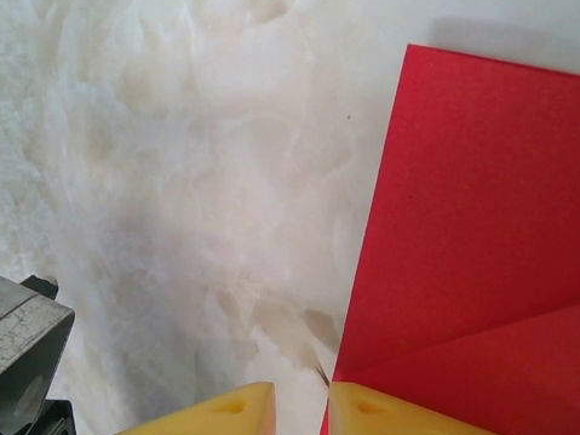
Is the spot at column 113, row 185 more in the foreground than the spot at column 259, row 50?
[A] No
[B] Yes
A
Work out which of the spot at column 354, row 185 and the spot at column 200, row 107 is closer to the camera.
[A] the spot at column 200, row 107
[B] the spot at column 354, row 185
B
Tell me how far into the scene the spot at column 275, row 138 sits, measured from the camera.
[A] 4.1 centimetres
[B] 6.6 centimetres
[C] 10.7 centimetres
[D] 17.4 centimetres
C
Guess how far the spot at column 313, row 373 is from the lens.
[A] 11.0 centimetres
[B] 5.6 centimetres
A
